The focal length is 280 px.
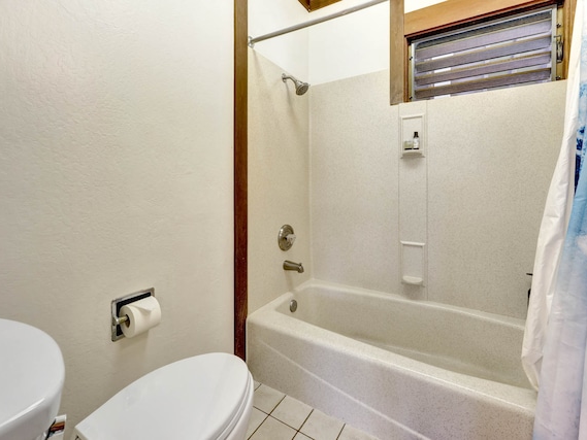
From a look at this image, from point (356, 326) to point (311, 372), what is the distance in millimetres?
666

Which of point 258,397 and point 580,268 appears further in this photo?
point 258,397

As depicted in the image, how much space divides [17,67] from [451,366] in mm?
2248

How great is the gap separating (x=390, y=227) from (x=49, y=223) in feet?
5.56

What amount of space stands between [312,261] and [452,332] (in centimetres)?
99

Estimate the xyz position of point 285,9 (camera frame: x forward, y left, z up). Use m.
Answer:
(1.80, 0.06, 1.37)

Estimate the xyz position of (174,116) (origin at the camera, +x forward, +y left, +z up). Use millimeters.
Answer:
(1114, 486, 420)

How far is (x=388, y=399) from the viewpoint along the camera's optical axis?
3.69 ft

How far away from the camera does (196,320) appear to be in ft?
4.09

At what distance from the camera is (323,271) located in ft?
6.84

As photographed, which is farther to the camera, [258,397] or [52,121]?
[258,397]

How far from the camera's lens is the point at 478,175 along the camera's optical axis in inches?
61.9

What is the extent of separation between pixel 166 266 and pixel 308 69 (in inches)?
67.5

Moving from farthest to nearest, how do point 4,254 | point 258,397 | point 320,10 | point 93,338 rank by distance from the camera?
point 320,10 > point 258,397 > point 93,338 > point 4,254

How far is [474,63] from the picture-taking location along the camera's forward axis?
5.37 feet

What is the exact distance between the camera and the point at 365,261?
191 centimetres

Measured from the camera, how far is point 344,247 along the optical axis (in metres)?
1.99

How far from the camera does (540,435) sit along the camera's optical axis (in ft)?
2.78

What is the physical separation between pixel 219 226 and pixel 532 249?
164 cm

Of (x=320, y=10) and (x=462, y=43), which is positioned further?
(x=320, y=10)

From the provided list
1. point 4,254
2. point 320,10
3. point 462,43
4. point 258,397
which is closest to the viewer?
point 4,254

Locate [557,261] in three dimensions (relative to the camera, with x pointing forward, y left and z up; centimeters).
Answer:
(87, -81, -13)

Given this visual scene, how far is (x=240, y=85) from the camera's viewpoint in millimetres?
1411
